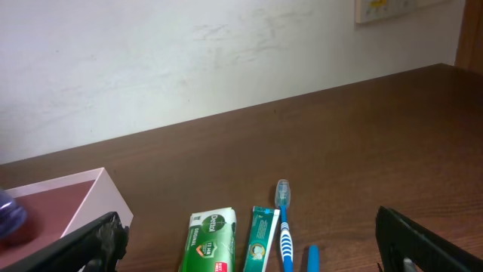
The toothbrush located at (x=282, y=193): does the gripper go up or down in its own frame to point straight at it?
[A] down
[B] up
A
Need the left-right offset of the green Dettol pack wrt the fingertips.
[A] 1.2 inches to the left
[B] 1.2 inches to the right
A
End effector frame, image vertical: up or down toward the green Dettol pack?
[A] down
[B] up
A
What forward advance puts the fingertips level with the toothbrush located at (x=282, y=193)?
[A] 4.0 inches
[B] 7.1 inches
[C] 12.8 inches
B
